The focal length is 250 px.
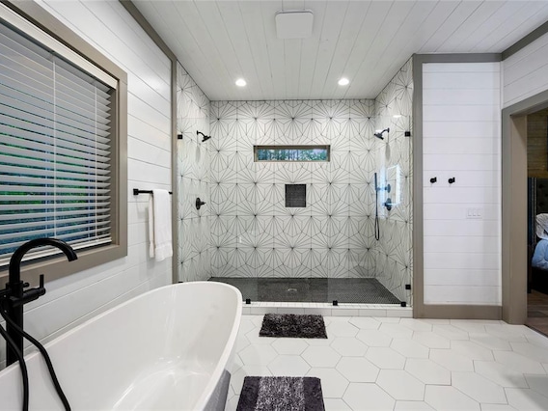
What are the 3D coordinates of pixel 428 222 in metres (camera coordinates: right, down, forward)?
(1.57, 0.17, 2.49)

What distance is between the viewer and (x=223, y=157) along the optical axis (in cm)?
364

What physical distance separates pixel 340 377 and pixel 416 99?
101 inches

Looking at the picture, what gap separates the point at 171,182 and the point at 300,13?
5.93ft

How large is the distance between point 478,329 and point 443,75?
248 cm

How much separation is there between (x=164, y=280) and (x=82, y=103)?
1514mm

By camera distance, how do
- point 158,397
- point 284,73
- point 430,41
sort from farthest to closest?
point 284,73 > point 430,41 > point 158,397

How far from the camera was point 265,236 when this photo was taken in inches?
141

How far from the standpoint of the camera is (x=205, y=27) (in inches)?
81.7

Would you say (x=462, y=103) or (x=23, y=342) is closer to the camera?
(x=23, y=342)

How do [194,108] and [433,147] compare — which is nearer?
[433,147]

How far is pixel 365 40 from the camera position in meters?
2.21

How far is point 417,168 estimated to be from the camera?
2.48 m

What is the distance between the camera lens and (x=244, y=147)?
363 cm

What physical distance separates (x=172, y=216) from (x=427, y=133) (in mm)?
2680

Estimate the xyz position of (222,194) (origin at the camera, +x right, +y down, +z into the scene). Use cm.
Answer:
(-73, -16, 359)

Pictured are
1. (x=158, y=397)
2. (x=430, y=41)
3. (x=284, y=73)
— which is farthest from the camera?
(x=284, y=73)

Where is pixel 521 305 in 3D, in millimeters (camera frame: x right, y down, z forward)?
(2384, 959, 2338)

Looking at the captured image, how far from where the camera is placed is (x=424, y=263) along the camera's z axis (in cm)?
249

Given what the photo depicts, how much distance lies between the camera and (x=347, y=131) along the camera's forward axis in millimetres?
3516

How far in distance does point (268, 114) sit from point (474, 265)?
10.0 feet

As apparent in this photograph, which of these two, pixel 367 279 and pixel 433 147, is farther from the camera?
pixel 367 279

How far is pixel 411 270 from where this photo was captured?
8.37 ft
